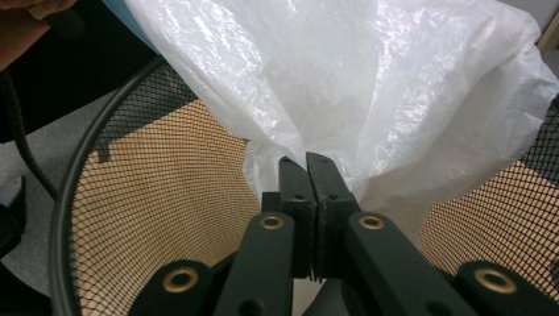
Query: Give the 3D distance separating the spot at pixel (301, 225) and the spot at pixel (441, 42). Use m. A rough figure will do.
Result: 0.10
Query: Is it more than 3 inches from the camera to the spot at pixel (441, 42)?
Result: Yes
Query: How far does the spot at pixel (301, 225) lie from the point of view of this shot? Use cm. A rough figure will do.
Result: 8
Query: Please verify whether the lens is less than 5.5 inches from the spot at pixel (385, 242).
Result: Yes
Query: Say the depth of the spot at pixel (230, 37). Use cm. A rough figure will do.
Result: 12
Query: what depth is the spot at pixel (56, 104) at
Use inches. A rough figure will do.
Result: 50
